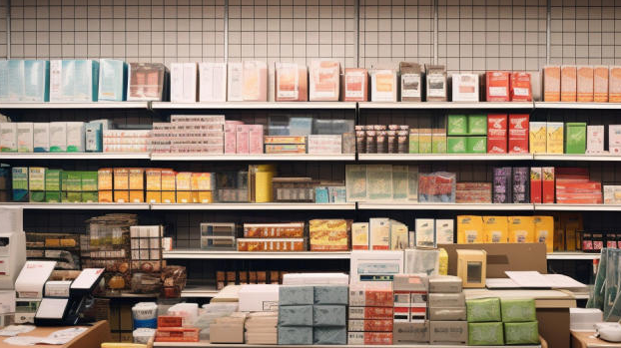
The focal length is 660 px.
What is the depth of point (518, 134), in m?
5.75
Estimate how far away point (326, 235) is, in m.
5.66
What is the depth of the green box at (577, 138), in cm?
576.2
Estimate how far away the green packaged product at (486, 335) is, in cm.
334.8
